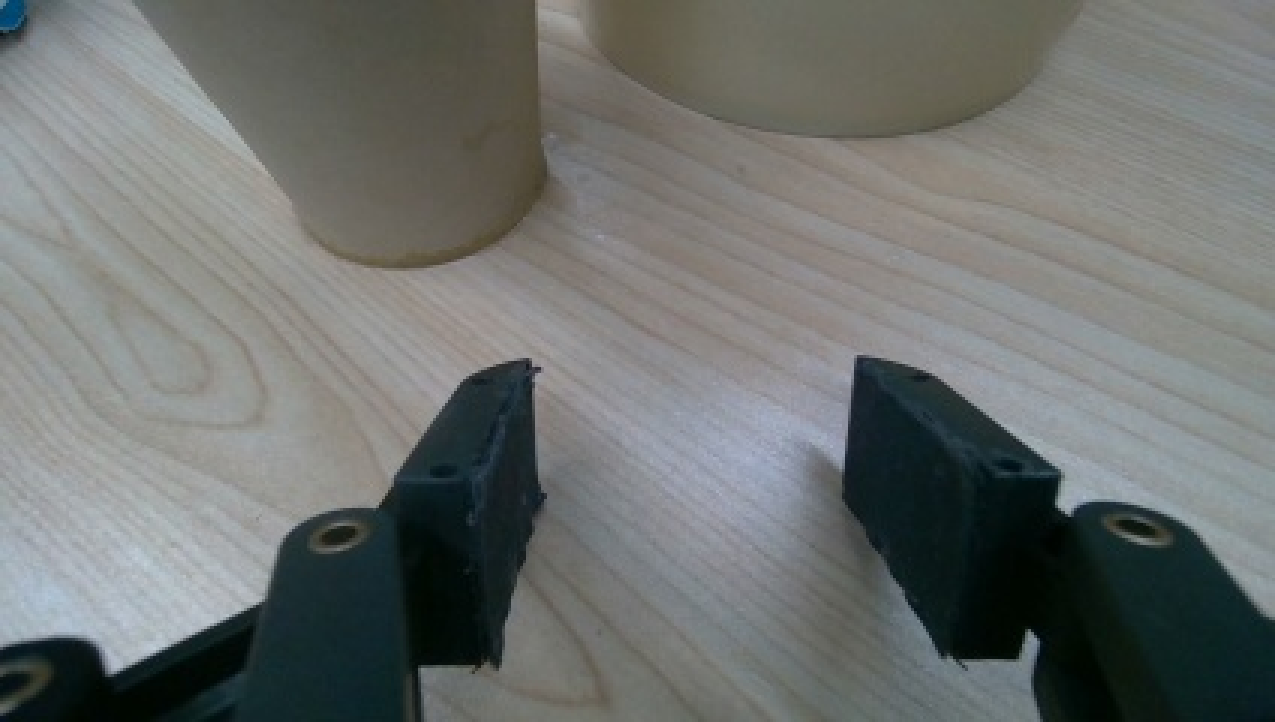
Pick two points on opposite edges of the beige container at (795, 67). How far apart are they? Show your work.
Actual size ~ 9.9 cm
Edges: (620, 67), (1038, 67)
Size in the image = 1038 - 620 = 418 px
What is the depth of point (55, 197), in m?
0.14
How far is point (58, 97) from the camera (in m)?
0.16
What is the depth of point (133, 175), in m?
0.15
